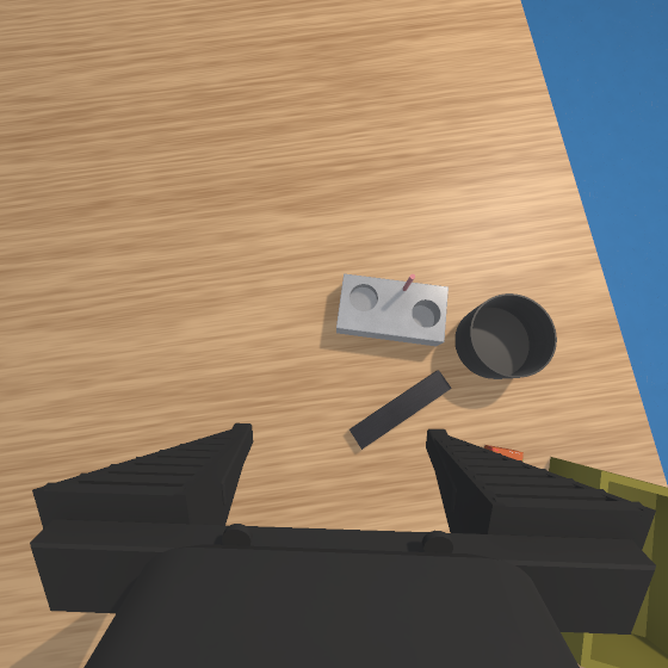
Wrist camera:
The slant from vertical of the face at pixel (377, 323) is 90°.
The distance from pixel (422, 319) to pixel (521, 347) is 94 mm.
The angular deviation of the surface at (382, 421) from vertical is 90°.
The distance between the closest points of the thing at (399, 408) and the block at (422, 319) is 23 mm.
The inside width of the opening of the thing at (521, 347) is 67 mm.
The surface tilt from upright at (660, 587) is 0°.
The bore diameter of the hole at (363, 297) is 25 mm.
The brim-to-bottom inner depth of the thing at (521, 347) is 36 mm.
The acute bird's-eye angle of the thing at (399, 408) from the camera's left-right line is 33°.
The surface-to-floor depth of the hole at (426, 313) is 20 mm.
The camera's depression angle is 79°.
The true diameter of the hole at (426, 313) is 25 mm.
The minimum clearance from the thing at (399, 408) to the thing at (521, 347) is 24 mm.
